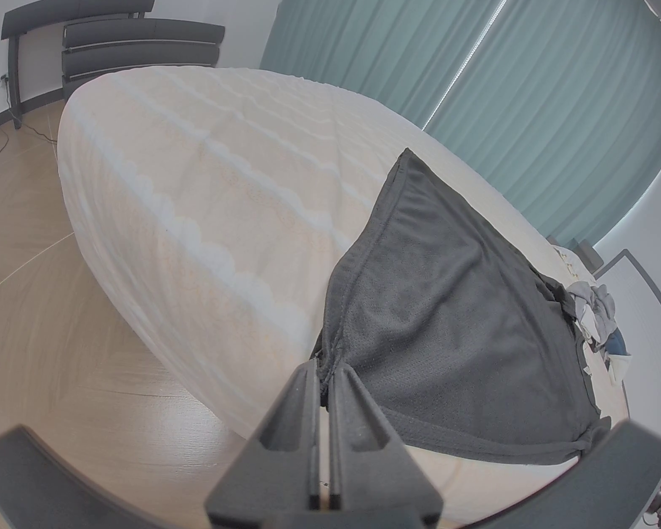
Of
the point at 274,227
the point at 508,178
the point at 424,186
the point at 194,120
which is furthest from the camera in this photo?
the point at 508,178

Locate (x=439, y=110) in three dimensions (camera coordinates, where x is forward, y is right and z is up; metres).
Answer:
(1.238, 0.777, 1.075)

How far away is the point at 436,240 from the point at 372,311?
14.2 centimetres

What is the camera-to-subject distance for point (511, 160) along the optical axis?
3.863 ft

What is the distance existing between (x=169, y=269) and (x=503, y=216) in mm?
822

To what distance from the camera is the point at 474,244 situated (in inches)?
10.58

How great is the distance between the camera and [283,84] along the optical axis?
0.420 metres

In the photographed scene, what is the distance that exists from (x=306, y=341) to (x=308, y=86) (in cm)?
69.3

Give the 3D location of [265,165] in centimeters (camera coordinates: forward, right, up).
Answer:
(18.1, -5.8, 8.9)

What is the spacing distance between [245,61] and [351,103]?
182.3 centimetres

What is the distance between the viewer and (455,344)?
0.529ft

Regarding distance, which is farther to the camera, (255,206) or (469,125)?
(469,125)

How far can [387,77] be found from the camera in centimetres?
126.9

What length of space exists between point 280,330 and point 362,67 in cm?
194.9

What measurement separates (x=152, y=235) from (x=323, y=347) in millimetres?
127

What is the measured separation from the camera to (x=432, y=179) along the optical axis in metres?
0.345

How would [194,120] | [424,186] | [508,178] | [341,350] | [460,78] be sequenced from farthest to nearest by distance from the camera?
[508,178], [460,78], [424,186], [194,120], [341,350]

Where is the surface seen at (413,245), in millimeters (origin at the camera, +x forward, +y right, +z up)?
(210, 83, 19)

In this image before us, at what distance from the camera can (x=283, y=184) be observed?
0.174 m

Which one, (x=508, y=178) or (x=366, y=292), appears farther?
(x=508, y=178)

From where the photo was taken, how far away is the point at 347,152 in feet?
0.935

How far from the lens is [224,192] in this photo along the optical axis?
14.3 cm

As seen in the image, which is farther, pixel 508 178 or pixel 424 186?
pixel 508 178
